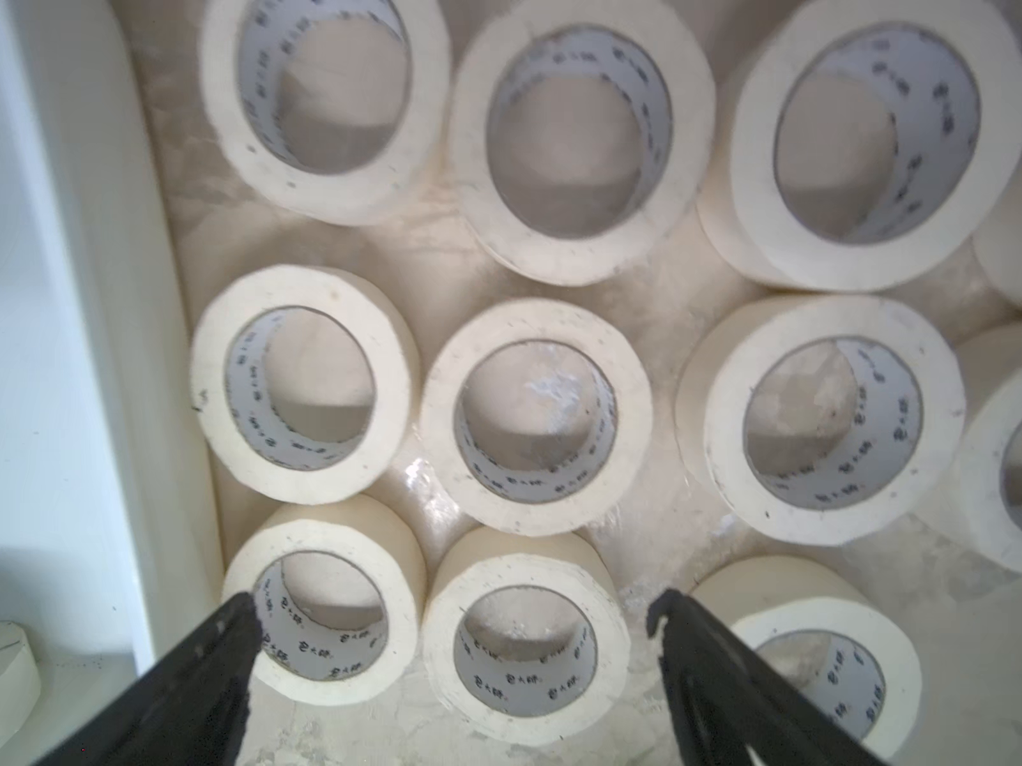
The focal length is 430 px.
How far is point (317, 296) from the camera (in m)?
0.21
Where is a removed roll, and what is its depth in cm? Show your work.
Pixel: (821, 503)
Edges: (819, 297), (821, 545)
Size in pixels = sqrt((821 - 819)^2 + (545 - 297)^2) = 248 px
Actual size: about 11.8 cm
Depth = focal length * actual size / size in pixels = 430 * 11.8 / 248 = 20.5 cm
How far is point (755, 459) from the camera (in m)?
0.25
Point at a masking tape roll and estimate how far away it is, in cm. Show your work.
Pixel: (297, 469)
Edges: (295, 501), (313, 267)
Size in pixels = sqrt((313 - 295)^2 + (501 - 267)^2) = 235 px
Actual size: about 11.6 cm
Depth = focal length * actual size / size in pixels = 430 * 11.6 / 235 = 21.2 cm
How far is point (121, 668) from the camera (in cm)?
30.3
